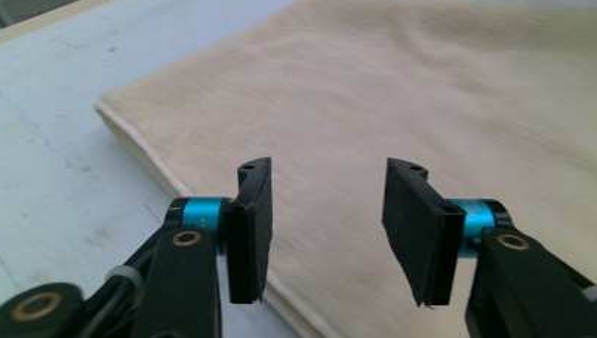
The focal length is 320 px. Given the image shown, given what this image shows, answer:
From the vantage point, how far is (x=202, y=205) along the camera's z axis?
81 mm

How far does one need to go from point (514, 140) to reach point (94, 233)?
27.3 centimetres

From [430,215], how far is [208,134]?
7.15 inches

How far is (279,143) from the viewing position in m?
0.221

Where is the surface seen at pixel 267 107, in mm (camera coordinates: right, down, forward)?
(-23, -46, 242)

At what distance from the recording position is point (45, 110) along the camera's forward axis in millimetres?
246

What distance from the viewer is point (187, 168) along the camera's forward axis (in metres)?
0.208

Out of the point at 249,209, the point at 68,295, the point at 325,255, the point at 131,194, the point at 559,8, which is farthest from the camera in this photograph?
the point at 559,8

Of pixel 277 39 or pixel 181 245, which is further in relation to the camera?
pixel 277 39

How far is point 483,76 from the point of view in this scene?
0.262 meters

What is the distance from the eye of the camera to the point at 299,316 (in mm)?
153

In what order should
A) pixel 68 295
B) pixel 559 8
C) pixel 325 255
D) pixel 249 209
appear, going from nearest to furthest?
pixel 68 295 < pixel 249 209 < pixel 325 255 < pixel 559 8

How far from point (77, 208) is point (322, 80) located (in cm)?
19.2

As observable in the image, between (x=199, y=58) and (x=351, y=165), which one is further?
(x=199, y=58)

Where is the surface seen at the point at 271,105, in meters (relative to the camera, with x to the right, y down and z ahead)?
(-0.020, -0.048, 0.243)

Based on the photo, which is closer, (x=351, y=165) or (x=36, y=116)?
(x=351, y=165)

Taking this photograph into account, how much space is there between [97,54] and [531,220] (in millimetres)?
361

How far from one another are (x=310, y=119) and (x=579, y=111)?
199mm

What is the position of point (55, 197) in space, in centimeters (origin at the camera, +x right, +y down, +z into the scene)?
(-15.0, 1.8, 19.6)

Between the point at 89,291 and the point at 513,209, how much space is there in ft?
0.771

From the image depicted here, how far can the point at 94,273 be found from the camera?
167 millimetres

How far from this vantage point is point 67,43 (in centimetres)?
30.4

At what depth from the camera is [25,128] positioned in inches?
9.22
